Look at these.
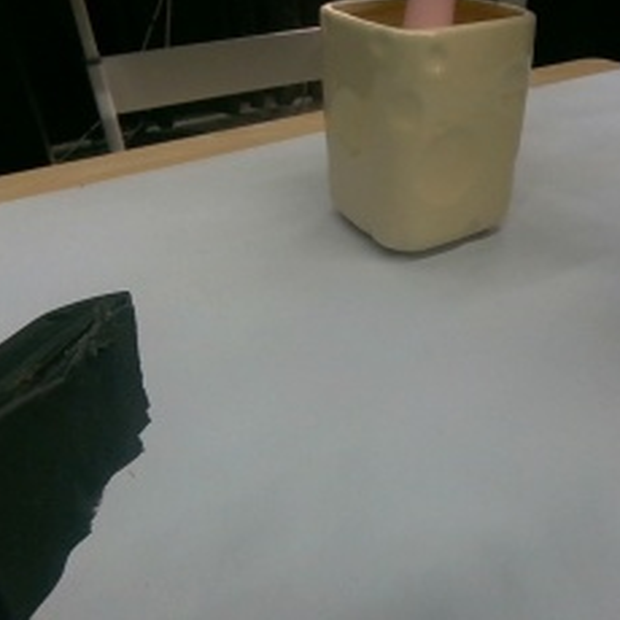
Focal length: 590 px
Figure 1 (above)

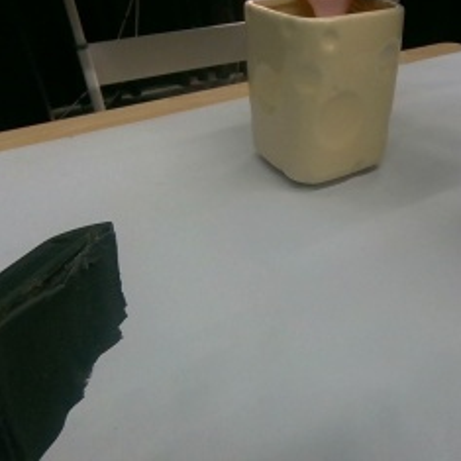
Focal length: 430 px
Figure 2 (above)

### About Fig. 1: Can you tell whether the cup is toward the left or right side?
right

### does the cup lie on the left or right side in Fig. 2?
right

